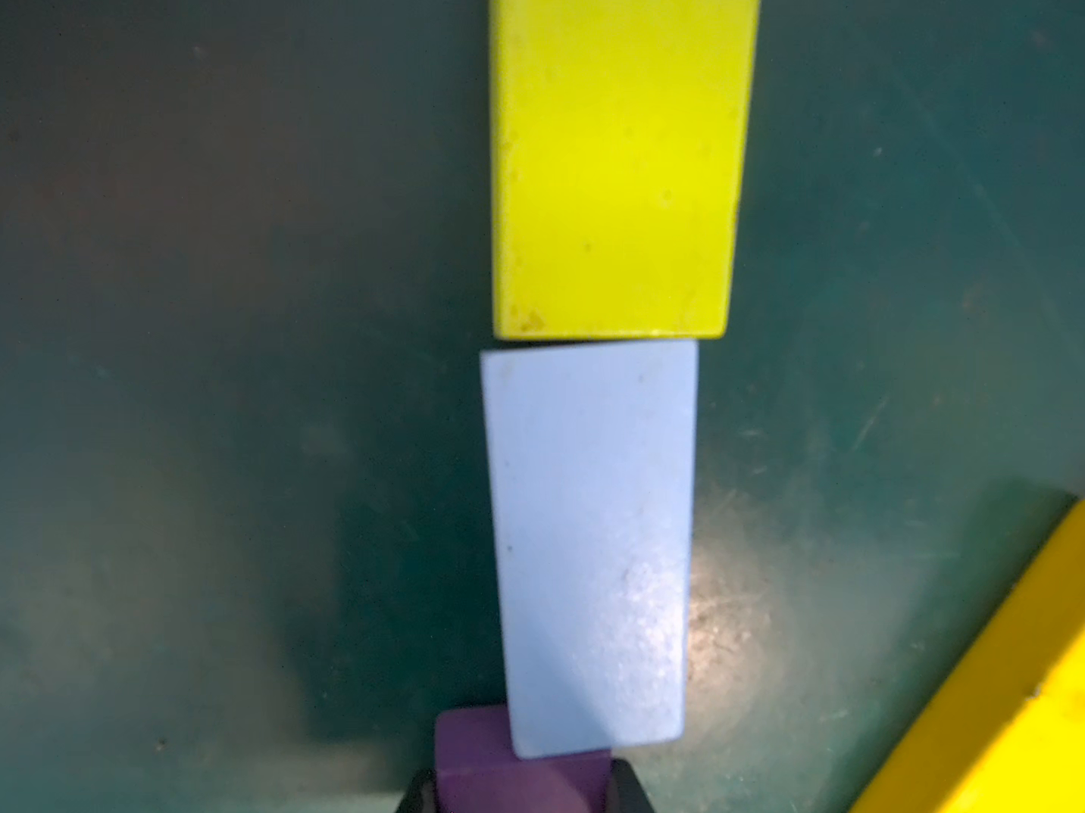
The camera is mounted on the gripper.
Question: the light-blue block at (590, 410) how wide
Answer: I'd say 1.1 inches.

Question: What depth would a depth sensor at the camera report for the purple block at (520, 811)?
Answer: It's 3.3 inches away.

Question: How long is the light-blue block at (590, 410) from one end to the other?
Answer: 2.4 inches.

